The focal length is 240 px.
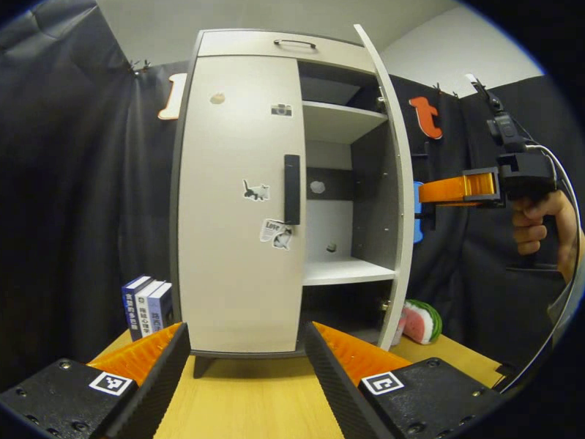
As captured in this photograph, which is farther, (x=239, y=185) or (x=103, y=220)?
(x=103, y=220)

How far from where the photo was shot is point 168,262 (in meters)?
0.78

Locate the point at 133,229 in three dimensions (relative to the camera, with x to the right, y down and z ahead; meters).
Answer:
(-0.603, 0.040, 0.746)

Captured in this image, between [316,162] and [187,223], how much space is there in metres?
0.48

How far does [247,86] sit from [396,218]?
18.63 inches

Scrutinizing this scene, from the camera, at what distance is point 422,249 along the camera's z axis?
0.96 metres

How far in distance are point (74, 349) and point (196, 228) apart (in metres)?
0.64

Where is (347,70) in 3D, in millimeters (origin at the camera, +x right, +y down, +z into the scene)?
(170, -441, 493)

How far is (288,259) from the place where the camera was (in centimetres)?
43.8

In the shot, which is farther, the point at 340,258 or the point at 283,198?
the point at 340,258

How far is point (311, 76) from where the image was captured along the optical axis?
1.769ft

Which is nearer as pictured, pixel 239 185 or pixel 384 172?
pixel 239 185

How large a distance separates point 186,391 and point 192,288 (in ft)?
1.01

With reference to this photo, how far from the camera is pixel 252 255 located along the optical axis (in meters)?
0.42

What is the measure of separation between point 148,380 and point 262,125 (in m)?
0.46

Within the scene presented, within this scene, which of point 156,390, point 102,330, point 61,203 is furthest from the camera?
point 102,330

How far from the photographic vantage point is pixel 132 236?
2.445 ft

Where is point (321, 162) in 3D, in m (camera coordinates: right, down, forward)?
(0.100, -0.208, 0.735)

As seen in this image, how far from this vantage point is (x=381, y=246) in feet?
1.95

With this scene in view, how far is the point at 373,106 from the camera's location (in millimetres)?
554

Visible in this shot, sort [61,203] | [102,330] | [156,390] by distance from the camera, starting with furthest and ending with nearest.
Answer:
[102,330] → [61,203] → [156,390]

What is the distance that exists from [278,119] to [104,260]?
0.77 m

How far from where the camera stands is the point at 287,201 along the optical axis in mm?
403
